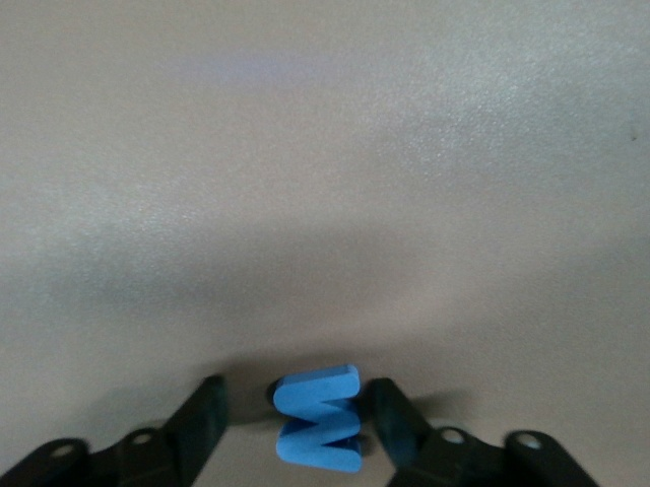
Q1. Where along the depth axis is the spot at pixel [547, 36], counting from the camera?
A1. 127 mm

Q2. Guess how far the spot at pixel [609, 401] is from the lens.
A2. 142 mm

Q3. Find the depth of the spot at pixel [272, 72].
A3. 133 mm

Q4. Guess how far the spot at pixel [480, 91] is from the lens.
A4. 130 mm

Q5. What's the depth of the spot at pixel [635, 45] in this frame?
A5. 126 mm

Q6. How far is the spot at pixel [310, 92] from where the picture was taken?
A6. 133 mm

